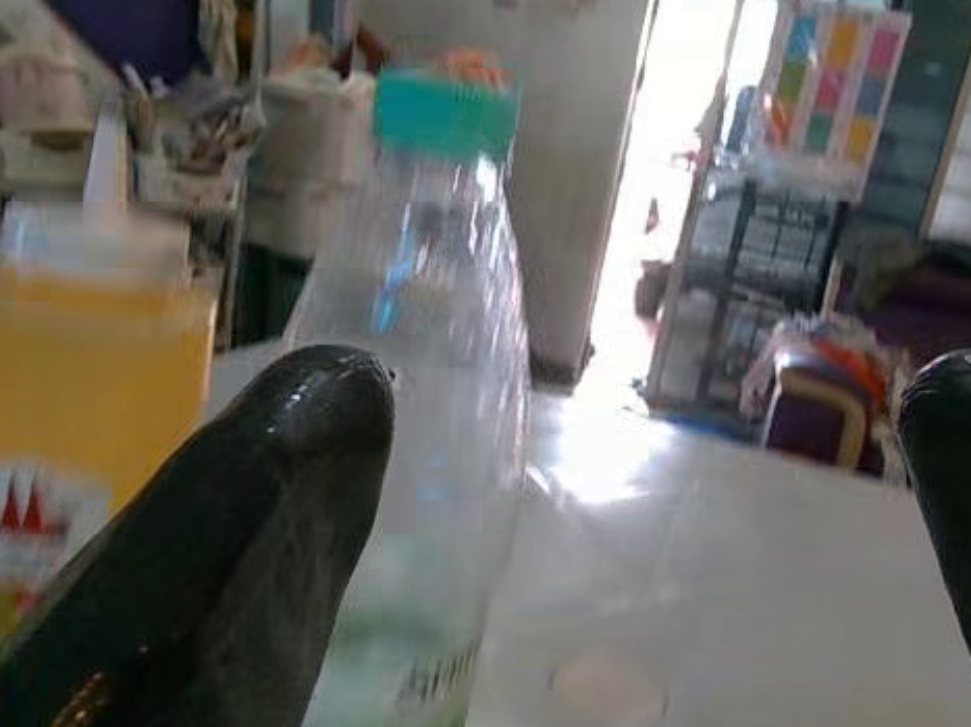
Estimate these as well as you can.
Depth estimate for the bottle at (x=412, y=283), please. 7 inches.
